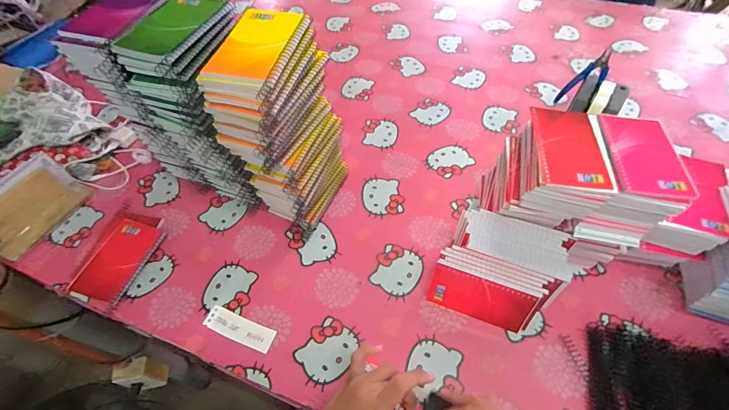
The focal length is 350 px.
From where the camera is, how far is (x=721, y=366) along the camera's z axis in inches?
16.34

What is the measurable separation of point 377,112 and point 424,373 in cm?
53.8

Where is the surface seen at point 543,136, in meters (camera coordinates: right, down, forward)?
(0.228, -0.087, 0.445)

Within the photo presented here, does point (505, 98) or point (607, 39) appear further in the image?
point (607, 39)

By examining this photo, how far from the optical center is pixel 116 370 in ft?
2.730

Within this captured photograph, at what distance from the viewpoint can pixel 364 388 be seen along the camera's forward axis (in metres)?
0.356

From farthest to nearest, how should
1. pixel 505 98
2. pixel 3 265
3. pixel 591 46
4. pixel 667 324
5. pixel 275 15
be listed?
pixel 591 46
pixel 505 98
pixel 3 265
pixel 667 324
pixel 275 15

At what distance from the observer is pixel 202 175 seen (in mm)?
601

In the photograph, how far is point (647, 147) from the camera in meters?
0.438

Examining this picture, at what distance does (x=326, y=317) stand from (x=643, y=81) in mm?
853

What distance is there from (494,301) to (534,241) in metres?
0.098

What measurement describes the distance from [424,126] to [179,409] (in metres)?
1.203

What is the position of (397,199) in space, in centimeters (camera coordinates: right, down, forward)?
(5.8, -0.9, 61.7)

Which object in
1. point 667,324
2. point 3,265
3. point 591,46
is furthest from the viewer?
point 591,46

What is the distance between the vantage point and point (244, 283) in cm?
53.7

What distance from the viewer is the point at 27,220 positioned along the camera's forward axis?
0.588 m

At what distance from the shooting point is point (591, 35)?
89.5 centimetres

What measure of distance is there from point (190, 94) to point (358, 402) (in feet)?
1.291

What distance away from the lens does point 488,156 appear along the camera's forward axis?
0.661 meters

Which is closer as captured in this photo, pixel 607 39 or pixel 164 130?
pixel 164 130

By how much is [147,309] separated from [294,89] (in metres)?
0.392

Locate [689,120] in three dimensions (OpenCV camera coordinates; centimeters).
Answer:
(65.9, -17.0, 70.5)

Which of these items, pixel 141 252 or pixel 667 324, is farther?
pixel 141 252
